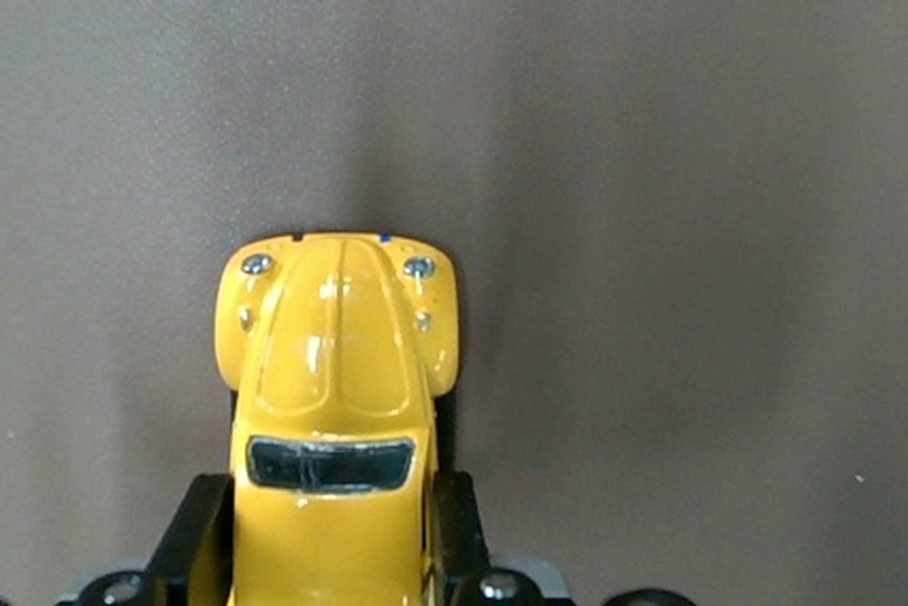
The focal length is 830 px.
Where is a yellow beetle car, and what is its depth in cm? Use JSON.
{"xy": [335, 323], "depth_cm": 15.0}
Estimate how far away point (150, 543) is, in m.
0.175
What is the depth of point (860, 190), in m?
0.169
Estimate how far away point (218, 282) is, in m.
0.170
